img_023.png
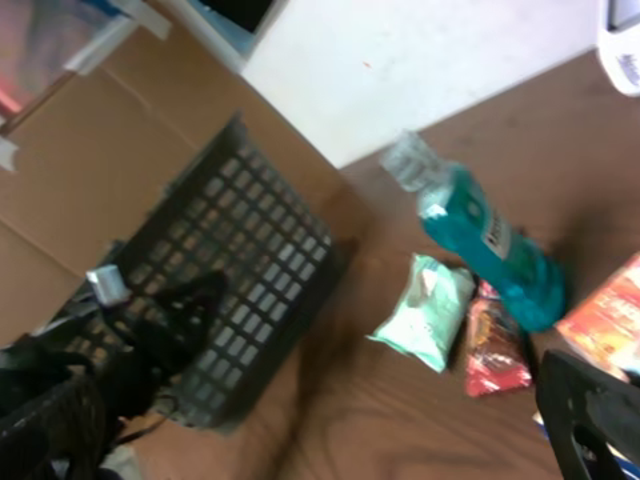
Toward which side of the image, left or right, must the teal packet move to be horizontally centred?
left
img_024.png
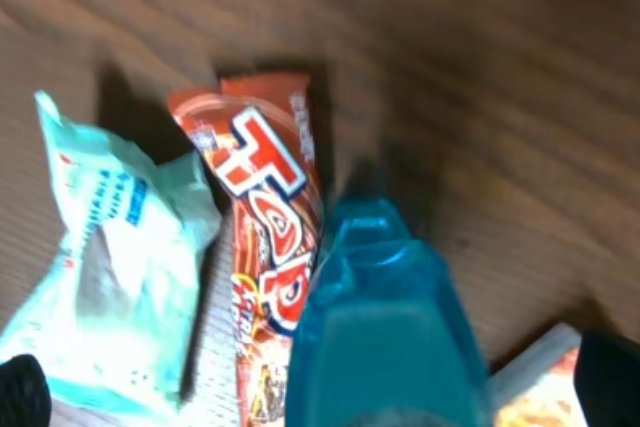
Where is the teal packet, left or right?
left
